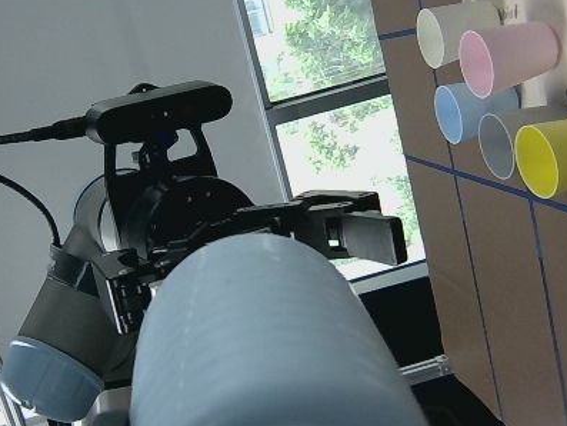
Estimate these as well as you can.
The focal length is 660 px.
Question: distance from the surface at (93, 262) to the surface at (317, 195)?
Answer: ~13.0 cm

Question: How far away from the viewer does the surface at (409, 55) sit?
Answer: ~117.2 cm

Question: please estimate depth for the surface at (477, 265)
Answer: ~116.2 cm

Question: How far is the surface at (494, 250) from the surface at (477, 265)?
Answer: ~9.2 cm

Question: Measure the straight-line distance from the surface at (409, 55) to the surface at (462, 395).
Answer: ~75.0 cm

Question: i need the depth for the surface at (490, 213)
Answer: ~105.0 cm

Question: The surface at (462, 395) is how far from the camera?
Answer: ~147.0 cm

